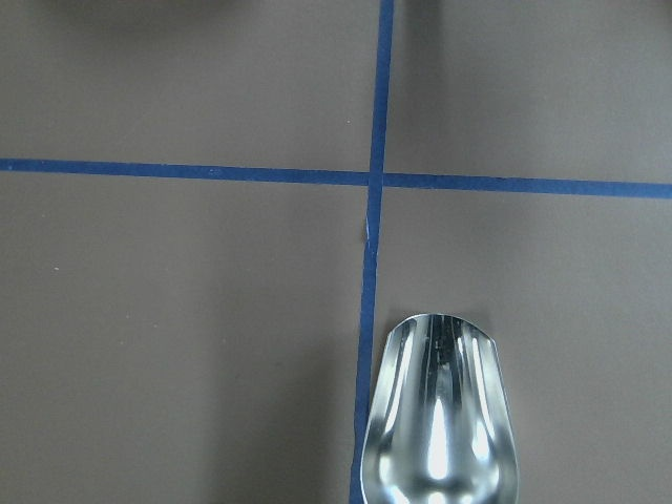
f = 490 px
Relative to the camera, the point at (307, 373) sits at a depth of 35.3cm.
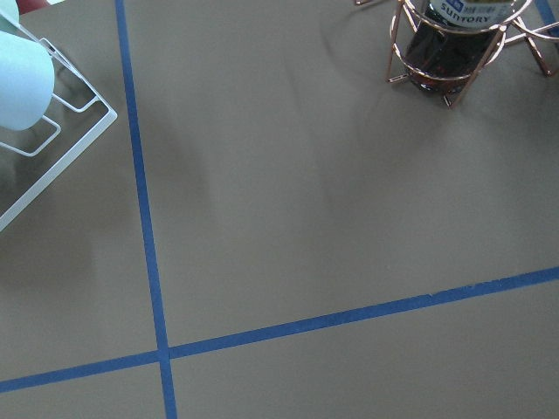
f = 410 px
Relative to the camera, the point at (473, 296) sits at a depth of 32.7cm.
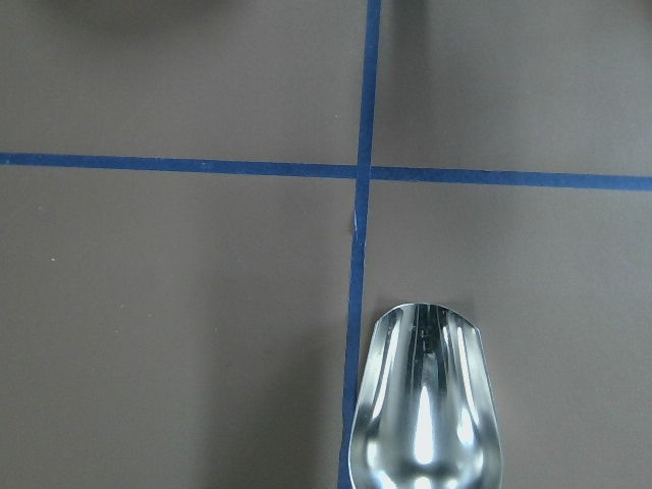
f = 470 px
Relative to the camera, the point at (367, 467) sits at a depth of 32.1cm.
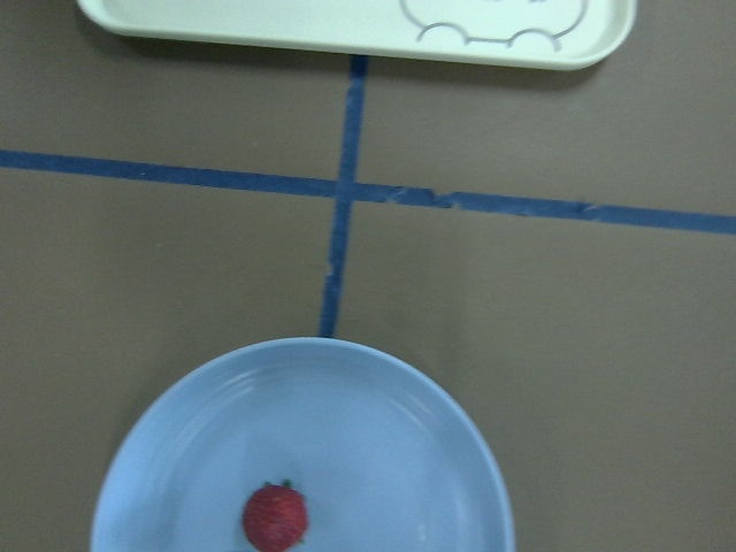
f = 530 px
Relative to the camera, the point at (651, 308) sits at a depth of 28.3cm.
